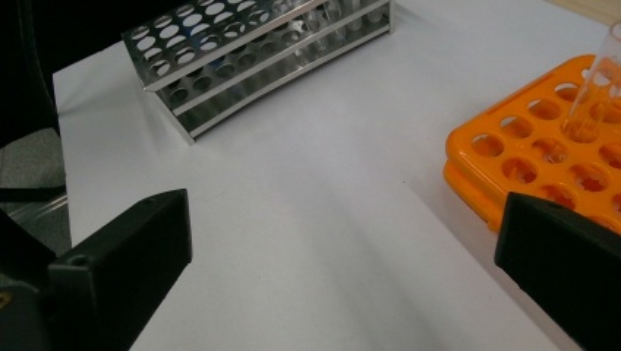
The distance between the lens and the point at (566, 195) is 16.6cm.
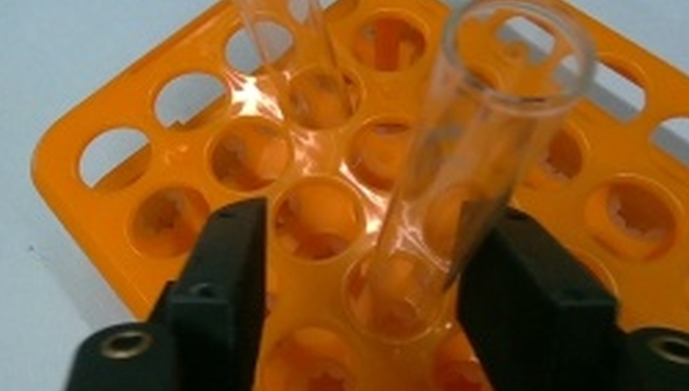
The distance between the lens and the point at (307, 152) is 13.3cm.
